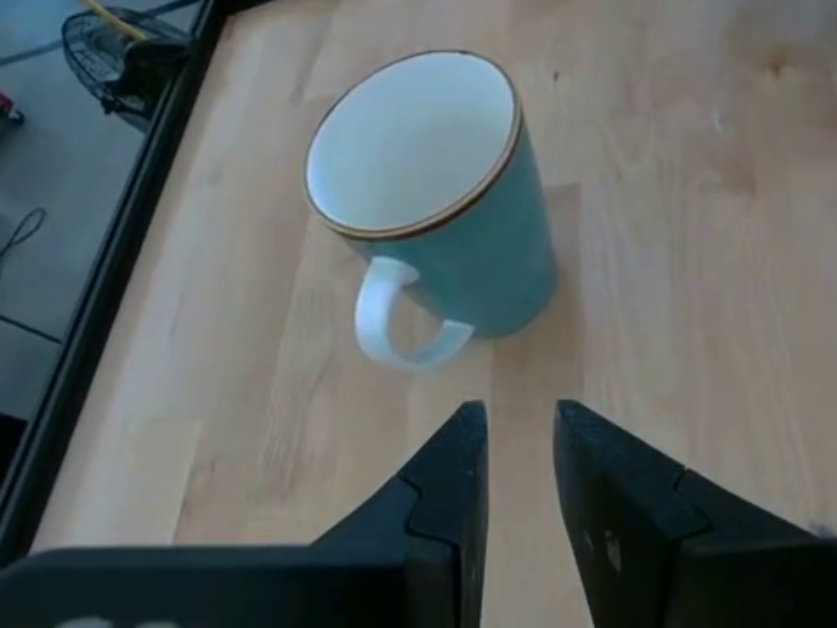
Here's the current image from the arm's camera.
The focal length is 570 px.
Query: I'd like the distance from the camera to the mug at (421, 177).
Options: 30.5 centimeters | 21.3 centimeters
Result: 21.3 centimeters
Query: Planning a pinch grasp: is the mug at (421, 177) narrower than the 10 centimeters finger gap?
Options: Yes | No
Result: Yes
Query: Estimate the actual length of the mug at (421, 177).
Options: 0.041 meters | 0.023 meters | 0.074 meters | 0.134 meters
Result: 0.134 meters
